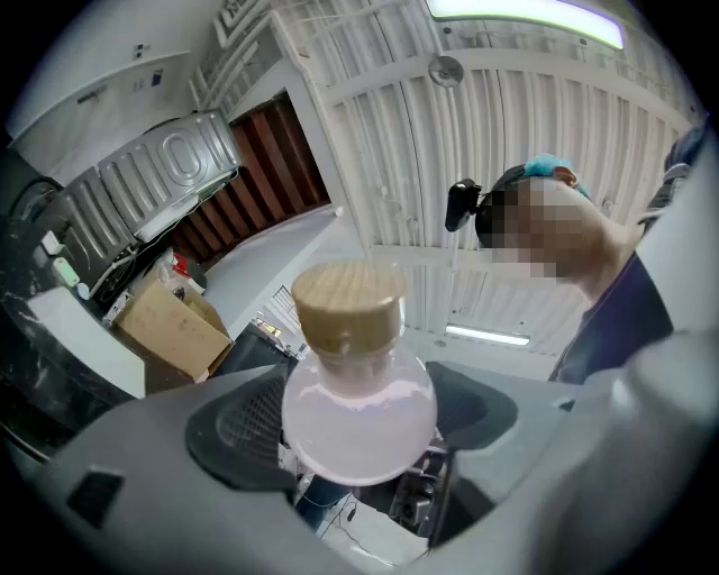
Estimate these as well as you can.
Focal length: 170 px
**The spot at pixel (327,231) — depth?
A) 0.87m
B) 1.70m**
B

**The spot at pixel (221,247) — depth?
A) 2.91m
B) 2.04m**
B

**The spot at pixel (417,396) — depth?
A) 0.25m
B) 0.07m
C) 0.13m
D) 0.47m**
B

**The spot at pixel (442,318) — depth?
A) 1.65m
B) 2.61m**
B

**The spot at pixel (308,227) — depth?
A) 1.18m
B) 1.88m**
B

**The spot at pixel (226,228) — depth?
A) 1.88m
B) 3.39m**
A

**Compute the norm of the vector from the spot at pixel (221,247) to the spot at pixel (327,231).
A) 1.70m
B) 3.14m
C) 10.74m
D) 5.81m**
A

